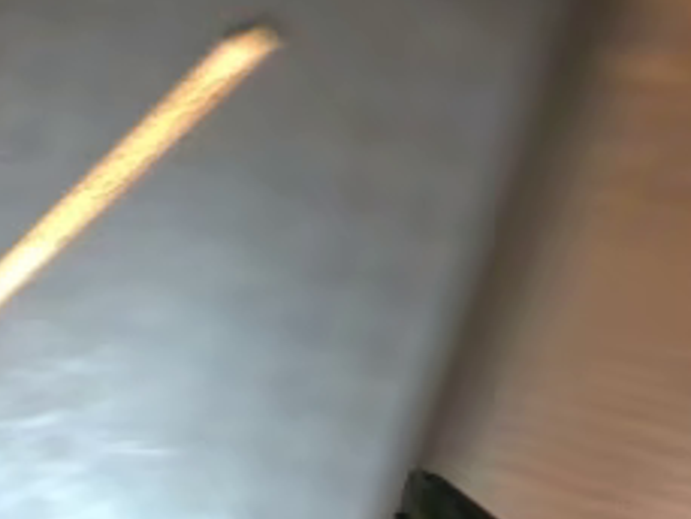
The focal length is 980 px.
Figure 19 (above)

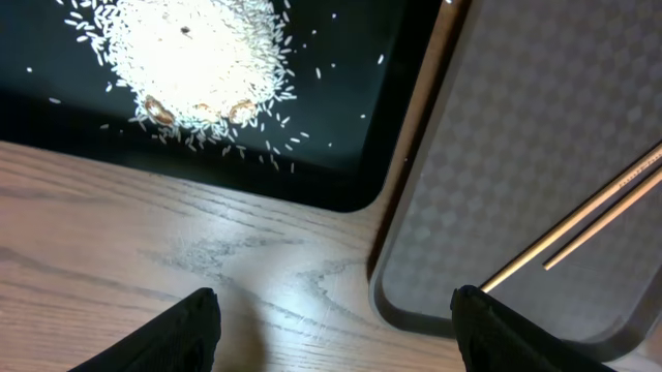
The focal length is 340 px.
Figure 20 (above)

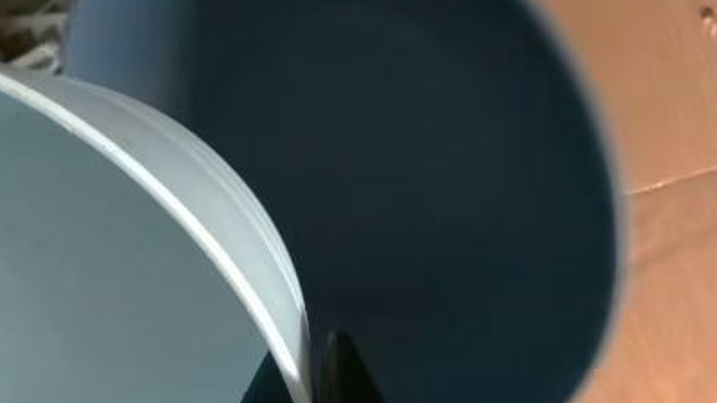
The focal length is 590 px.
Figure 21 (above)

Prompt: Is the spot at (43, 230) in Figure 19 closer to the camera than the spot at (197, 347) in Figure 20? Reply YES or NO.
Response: NO

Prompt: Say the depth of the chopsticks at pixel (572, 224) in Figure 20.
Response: about 29.5 centimetres

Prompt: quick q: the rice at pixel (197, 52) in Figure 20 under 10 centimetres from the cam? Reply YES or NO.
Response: NO

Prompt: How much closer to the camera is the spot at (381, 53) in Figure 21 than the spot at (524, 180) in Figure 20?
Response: 8.1 centimetres

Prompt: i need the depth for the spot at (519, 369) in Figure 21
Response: about 19.2 centimetres

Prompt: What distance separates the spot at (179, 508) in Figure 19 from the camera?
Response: about 26.0 centimetres

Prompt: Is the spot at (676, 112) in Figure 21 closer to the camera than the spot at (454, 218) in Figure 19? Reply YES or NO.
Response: NO

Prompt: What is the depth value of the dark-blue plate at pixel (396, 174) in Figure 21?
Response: about 21.8 centimetres

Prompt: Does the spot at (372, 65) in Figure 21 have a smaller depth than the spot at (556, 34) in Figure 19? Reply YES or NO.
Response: YES

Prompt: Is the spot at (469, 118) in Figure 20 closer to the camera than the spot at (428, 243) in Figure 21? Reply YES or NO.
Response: NO

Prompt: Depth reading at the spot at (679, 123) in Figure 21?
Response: about 46.9 centimetres

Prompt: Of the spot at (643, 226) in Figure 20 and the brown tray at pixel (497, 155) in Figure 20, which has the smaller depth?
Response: the brown tray at pixel (497, 155) in Figure 20

